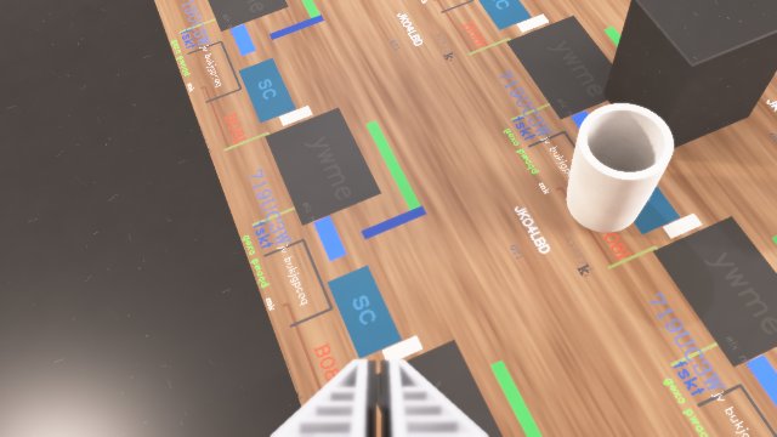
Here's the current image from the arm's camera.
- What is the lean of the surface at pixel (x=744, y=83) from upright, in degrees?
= 0
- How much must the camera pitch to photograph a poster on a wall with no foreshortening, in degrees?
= 61
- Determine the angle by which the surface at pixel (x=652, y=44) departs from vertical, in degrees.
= 0
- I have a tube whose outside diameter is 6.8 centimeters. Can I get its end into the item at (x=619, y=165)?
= No.
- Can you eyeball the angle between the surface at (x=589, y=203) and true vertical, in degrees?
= 3
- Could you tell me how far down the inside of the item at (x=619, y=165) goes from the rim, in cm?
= 5.5
